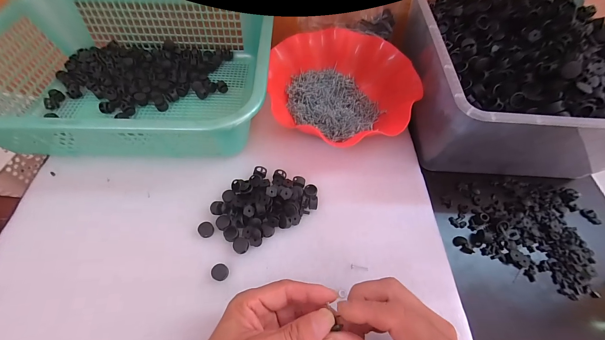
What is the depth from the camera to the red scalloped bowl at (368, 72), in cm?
38.9
